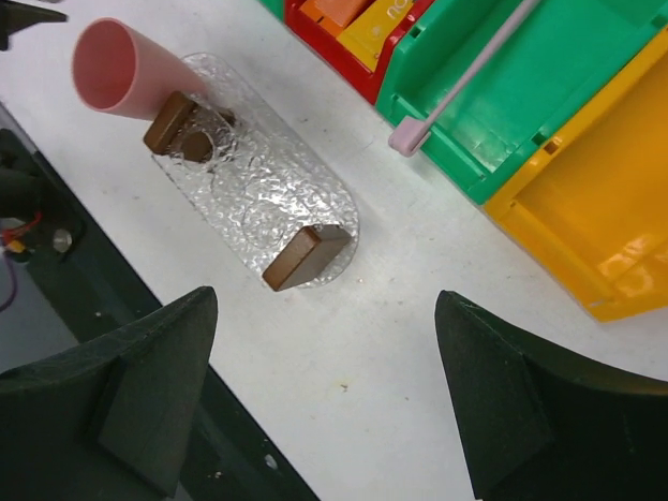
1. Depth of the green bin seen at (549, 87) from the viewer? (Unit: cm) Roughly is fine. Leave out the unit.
33
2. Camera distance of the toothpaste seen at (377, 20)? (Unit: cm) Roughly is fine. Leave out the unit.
33
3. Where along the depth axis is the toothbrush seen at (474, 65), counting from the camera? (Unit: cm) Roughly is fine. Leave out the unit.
32
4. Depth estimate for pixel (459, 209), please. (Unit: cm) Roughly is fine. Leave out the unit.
36
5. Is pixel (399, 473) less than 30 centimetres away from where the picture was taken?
no
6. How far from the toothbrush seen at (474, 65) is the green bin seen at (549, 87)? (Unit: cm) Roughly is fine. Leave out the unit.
7
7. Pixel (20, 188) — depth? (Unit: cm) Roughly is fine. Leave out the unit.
51
